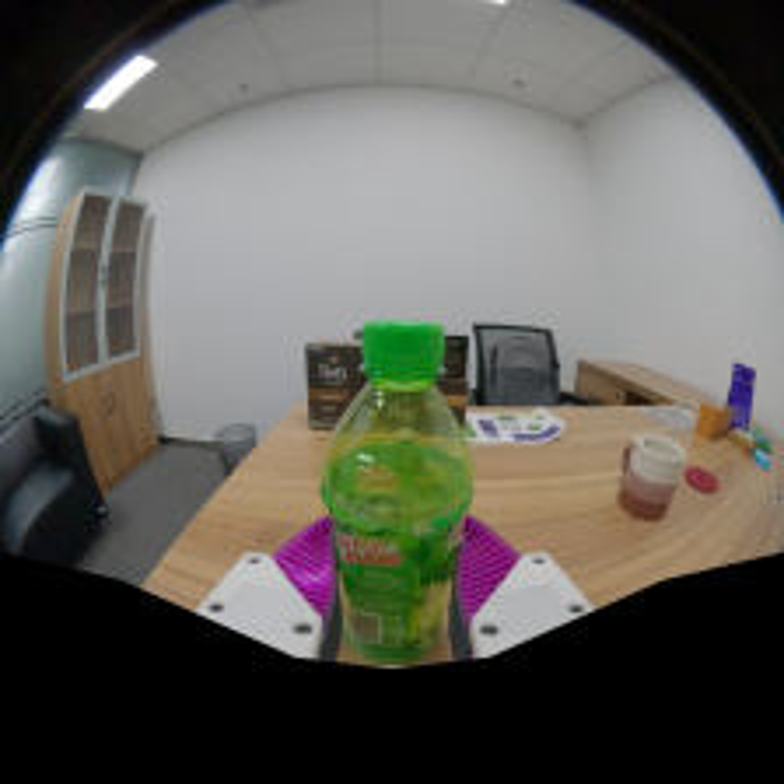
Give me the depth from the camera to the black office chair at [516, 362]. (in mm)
1227 millimetres

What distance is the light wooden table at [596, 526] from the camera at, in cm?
25 centimetres

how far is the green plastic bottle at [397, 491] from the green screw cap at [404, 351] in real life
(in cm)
4 centimetres

